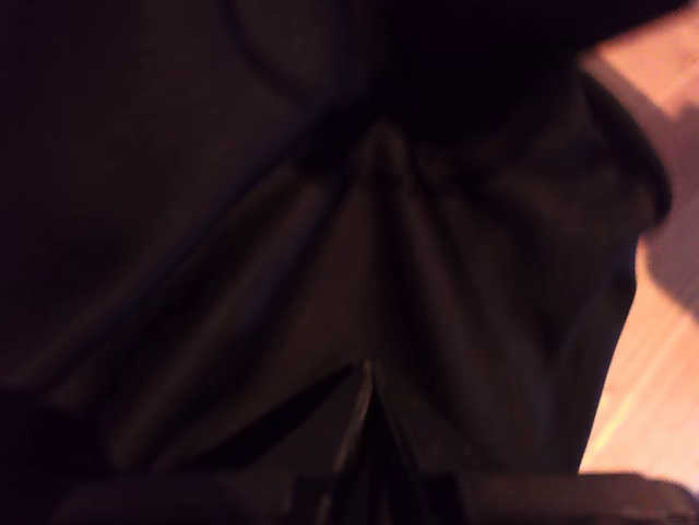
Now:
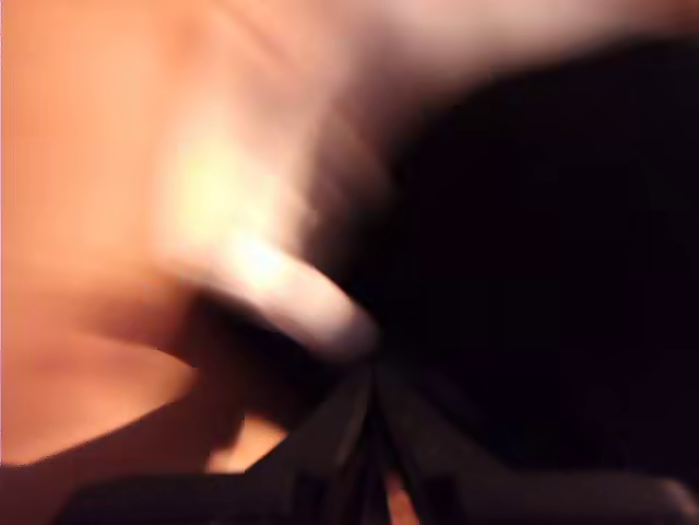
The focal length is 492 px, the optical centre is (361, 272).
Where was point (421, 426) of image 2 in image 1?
on the gripper
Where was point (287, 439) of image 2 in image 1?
on the gripper
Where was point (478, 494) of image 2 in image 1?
on the gripper
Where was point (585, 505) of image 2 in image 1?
on the gripper
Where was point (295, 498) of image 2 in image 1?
on the gripper
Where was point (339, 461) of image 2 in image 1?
on the gripper
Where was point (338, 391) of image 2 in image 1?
on the gripper
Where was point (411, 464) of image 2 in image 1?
on the gripper
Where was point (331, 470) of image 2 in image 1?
on the gripper
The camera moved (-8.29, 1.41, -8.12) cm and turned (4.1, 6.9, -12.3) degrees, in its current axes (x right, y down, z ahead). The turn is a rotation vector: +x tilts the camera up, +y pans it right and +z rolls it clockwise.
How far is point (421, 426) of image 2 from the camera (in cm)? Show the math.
In image 1: it moves with the camera, so can't triangulate
Depth by eye ~ 9.3 cm
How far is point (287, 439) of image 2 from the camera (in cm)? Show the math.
In image 1: it moves with the camera, so can't triangulate
Depth by eye ~ 9.0 cm
